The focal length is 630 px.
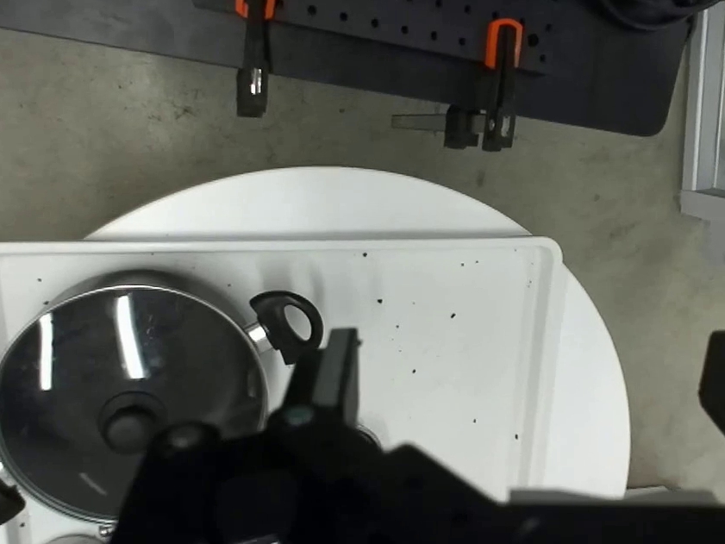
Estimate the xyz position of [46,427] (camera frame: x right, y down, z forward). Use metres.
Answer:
(-0.307, 0.152, 0.643)

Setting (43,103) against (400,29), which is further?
(43,103)

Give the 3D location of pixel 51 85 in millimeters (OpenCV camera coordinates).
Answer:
(-650, -391, 1393)

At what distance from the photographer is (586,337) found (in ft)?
2.64

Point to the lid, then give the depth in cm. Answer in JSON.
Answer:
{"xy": [140, 356], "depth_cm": 63.9}

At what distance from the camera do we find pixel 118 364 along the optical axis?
2.101 ft

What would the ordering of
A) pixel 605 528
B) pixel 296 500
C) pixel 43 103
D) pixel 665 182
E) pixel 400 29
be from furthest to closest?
pixel 665 182 → pixel 43 103 → pixel 400 29 → pixel 296 500 → pixel 605 528

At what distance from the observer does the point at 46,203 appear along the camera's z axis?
1.45 meters

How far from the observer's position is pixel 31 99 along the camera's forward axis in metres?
1.39

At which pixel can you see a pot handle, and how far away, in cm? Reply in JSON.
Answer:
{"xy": [284, 325], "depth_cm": 63.5}

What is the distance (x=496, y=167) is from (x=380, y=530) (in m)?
1.59

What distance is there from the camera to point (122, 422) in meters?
0.64

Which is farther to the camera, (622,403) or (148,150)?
(148,150)

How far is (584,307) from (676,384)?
4.415ft

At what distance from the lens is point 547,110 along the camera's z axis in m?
0.58

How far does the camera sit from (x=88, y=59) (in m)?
1.39

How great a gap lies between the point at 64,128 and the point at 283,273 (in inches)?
36.63

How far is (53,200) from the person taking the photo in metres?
1.45

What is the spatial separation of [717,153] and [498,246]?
122.1 cm
